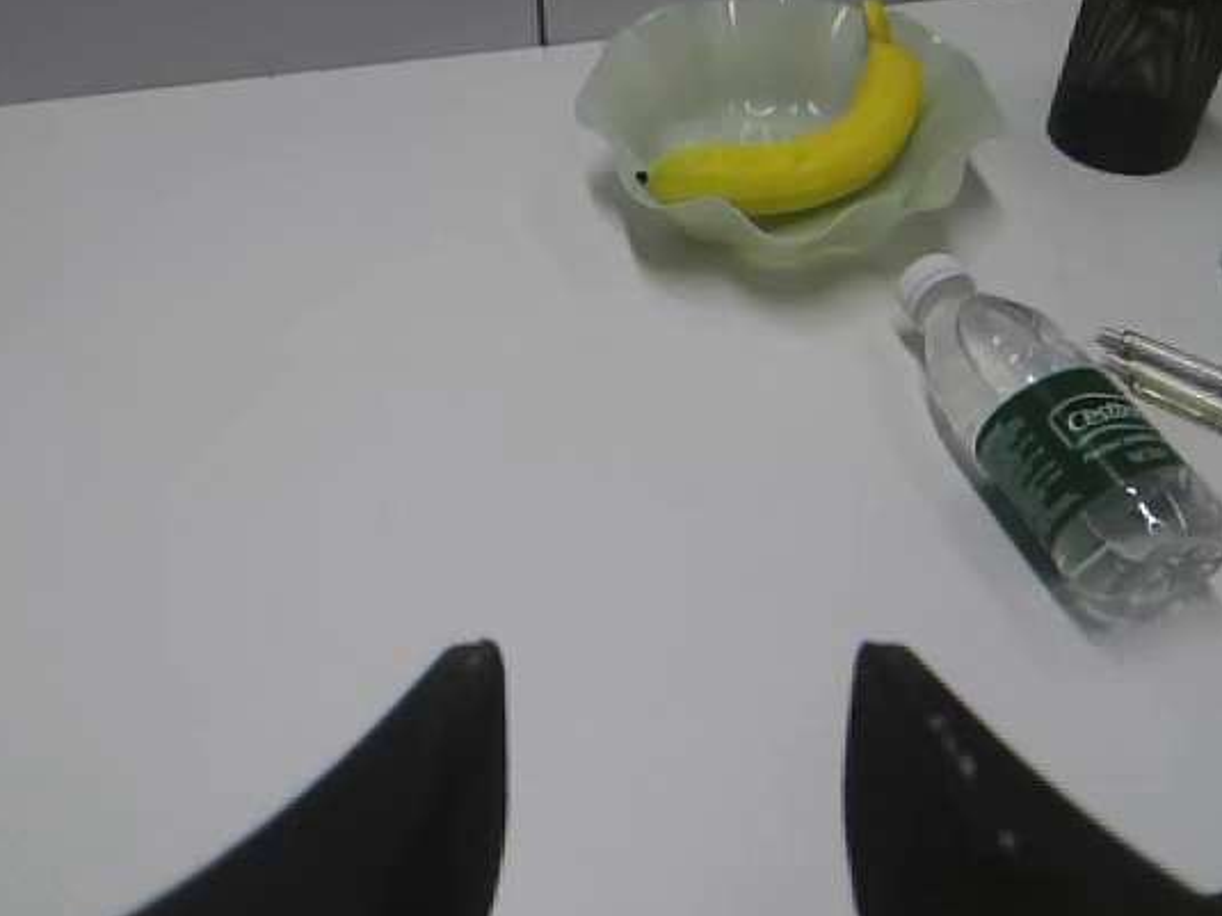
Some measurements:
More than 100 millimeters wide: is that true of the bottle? No
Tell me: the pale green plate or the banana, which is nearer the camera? The banana
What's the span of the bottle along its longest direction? 177 millimeters
